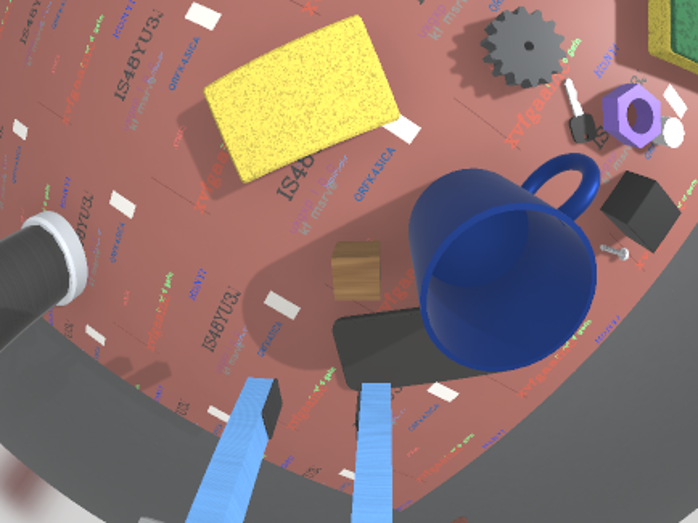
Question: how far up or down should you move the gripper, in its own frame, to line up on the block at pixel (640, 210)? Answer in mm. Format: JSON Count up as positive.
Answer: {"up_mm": 50}

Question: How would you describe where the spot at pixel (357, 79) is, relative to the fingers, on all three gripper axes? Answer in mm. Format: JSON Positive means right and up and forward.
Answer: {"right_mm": 8, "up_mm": 114, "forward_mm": 109}

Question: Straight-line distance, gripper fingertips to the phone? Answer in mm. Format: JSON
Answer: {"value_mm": 154}

